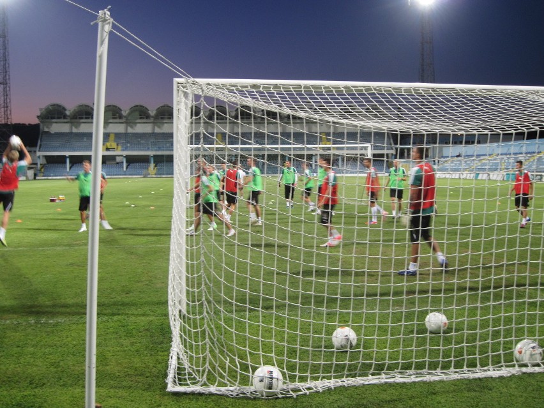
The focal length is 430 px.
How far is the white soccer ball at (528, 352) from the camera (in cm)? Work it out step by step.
Edges: (513, 352), (543, 352)
Physical size: about 25.8 cm
Apparent size = 543 - 513 = 30 px
Distance from the camera = focal length * physical size / apparent size = 430 * 25.8 / 30 = 369.8 cm
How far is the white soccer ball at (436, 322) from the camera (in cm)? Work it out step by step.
Edges: (424, 322), (448, 322)
Physical size: about 22.6 cm
Apparent size = 448 - 424 = 24 px
Distance from the camera = focal length * physical size / apparent size = 430 * 22.6 / 24 = 404.9 cm
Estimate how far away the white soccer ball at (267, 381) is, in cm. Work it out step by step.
Edges: (267, 365), (267, 397)
Physical size: about 23.4 cm
Apparent size = 397 - 365 = 32 px
Distance from the camera = focal length * physical size / apparent size = 430 * 23.4 / 32 = 314.4 cm
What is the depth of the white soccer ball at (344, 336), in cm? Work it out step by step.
Edges: (331, 338), (357, 338)
Physical size: about 22.9 cm
Apparent size = 357 - 331 = 26 px
Distance from the camera = focal length * physical size / apparent size = 430 * 22.9 / 26 = 378.7 cm
